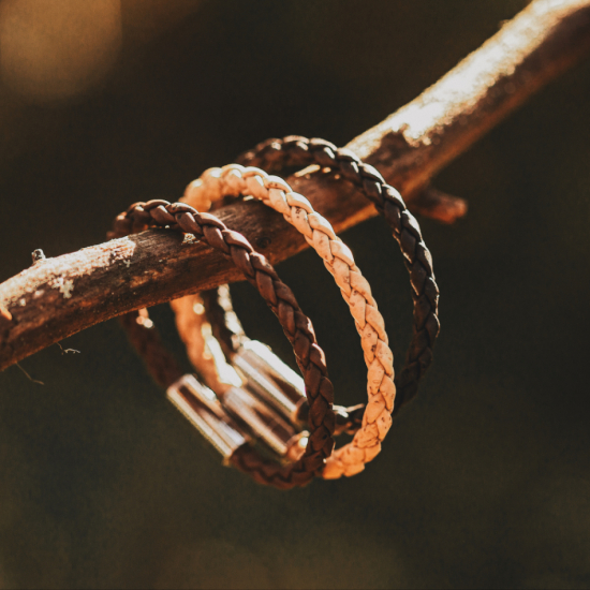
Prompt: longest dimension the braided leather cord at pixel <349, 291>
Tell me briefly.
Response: Looks like 60 millimetres.

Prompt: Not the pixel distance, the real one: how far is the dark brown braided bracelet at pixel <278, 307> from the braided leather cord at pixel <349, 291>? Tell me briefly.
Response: Roughly 15 millimetres.

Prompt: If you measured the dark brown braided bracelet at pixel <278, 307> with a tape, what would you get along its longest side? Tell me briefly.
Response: Roughly 62 millimetres.

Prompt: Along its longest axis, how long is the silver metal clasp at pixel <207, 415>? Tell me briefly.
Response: Probably 22 millimetres.

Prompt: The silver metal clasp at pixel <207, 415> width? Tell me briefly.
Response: roughly 8 millimetres

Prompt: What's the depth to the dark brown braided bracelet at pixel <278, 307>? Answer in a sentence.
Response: The dark brown braided bracelet at pixel <278, 307> sits about 107 millimetres away.

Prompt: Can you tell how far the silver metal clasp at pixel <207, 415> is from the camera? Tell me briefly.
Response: About 134 millimetres.

